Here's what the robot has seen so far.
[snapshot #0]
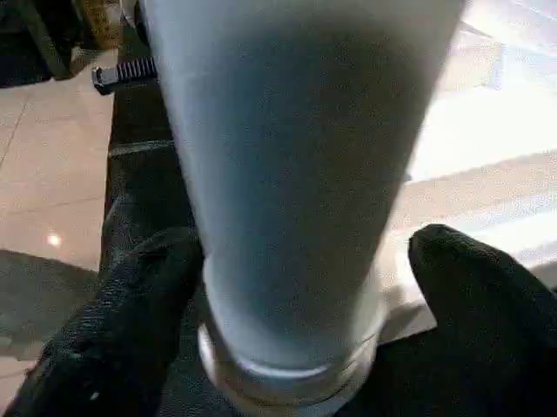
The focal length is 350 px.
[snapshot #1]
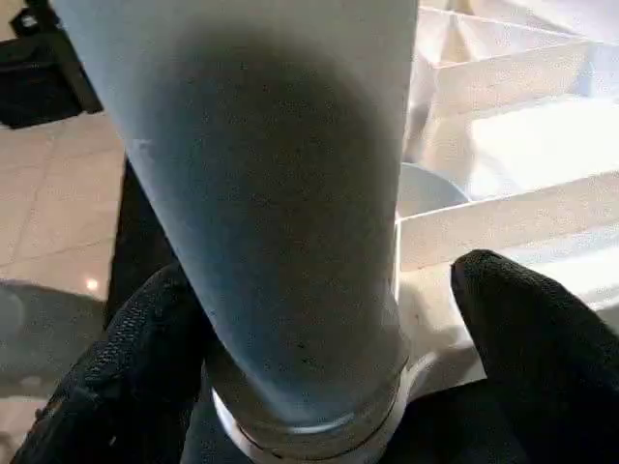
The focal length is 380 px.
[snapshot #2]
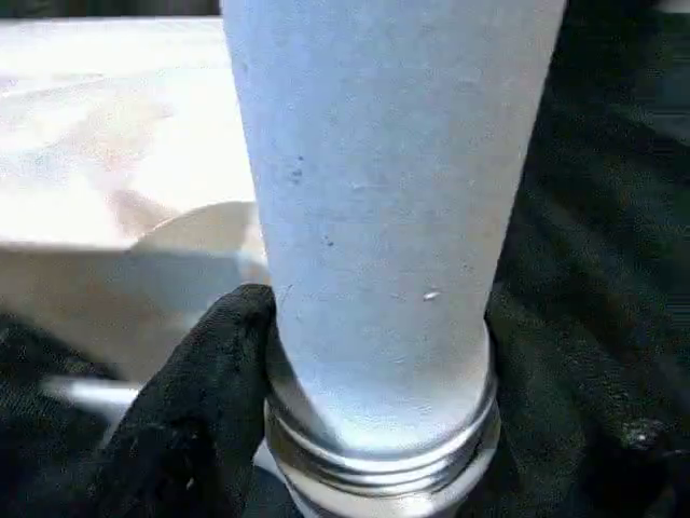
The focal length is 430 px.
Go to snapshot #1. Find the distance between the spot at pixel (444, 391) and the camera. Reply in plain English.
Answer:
13.5 cm, roughly.
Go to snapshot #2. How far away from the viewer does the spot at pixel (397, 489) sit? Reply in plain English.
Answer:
That's 8.4 cm.
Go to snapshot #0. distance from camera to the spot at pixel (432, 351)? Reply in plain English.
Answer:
Roughly 14.2 cm.
